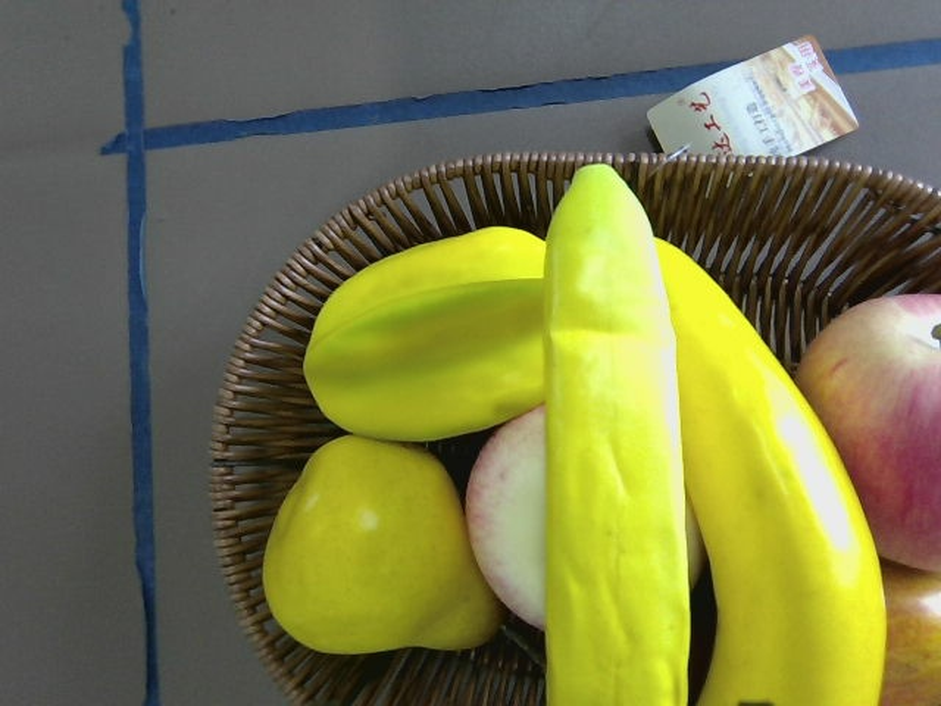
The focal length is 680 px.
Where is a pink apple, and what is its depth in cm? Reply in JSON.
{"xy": [505, 503], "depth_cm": 20.8}
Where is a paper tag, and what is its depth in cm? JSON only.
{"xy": [780, 103], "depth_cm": 26.4}
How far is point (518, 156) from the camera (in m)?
0.240
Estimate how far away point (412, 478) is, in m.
0.225
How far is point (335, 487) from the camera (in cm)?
22.1
